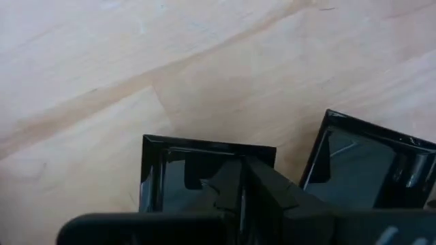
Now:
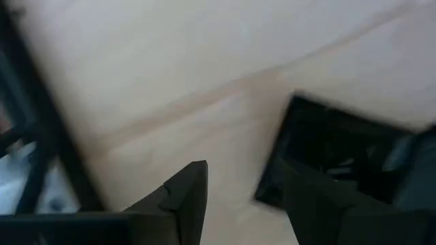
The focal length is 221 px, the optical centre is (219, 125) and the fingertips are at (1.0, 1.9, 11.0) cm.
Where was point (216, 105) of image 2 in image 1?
[120, 103]
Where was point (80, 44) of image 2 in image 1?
out of view
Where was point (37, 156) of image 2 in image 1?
out of view
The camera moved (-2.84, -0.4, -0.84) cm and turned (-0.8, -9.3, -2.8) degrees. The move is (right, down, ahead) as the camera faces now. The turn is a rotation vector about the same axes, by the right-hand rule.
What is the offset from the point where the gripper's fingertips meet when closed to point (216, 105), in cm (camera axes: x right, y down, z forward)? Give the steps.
In image 1: (120, 103)
Lens distortion: small
With the camera's turn undone = (120, 103) rotated by (0.8, 9.3, 2.8) degrees = (162, 97)
Shift in x = 162 - 216 = -54 px
Pixels from centre = 162 - 219 = -57 px
Depth = (focal length · move right - pixels from centre · move ahead) / shift = (221 · (-2.84) - (-57) · (-0.84)) / (-54) = (-627.64 - 47.88) / (-54) = -675.52 / (-54) = 12.5 cm
Right of the camera = (x - centre x) · depth / focal length = (216 - 219) · 12.5 / 221 = -0.2 cm
Down from the camera = (y - centre y) · depth / focal length = (105 - 125) · 12.5 / 221 = -1.1 cm
From the fingertips = (right, down, depth) - fingertips = (-0.2, -1.1, 12.5) - (1.0, 1.9, 11.0) = (-1.2, -3.0, 1.5) cm
If I closed now, would that point be between the fingertips? no
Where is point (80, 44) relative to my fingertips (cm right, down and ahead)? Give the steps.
In image 1: out of view, so can't triangulate
Depth ≈ 13.8 cm
Right of the camera = (x - centre x) · depth / focal length = (80 - 219) · 13.8 / 221 = -8.7 cm
Down from the camera = (y - centre y) · depth / focal length = (44 - 125) · 13.8 / 221 = -5.1 cm
From the fingertips = (right, down, depth) - fingertips = (-8.7, -5.1, 13.8) - (1.0, 1.9, 11.0) = (-9.7, -7.0, 2.8) cm
If I closed now, would that point be between the fingertips? no
